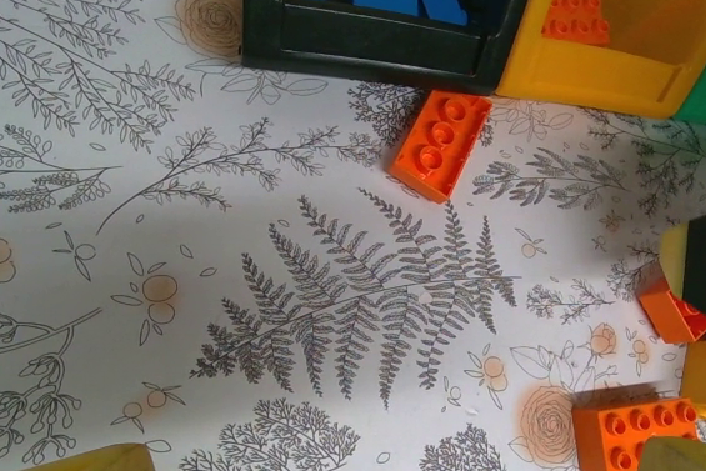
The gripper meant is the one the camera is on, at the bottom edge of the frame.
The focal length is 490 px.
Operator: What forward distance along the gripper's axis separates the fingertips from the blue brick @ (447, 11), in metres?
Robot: 0.193 m
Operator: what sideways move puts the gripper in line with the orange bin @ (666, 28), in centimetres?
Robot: right: 15.6 cm
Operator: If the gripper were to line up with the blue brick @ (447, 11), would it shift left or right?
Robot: right
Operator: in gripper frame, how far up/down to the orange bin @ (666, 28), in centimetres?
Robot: up: 8.3 cm
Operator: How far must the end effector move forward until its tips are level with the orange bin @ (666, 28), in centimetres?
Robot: 24.1 cm
